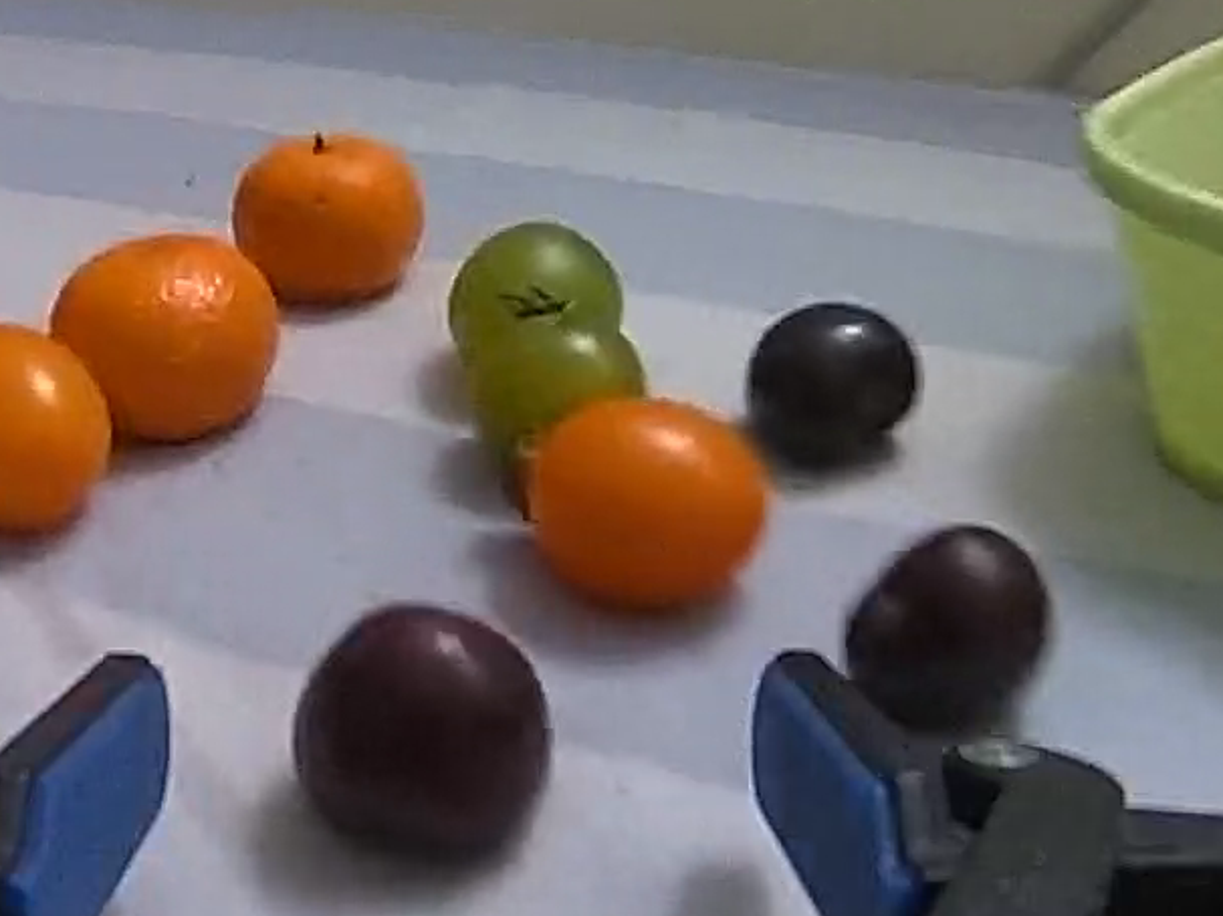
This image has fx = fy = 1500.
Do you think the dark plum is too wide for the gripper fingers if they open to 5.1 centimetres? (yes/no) No
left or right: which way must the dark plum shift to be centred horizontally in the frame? right
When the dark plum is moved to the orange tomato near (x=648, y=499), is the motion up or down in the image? up
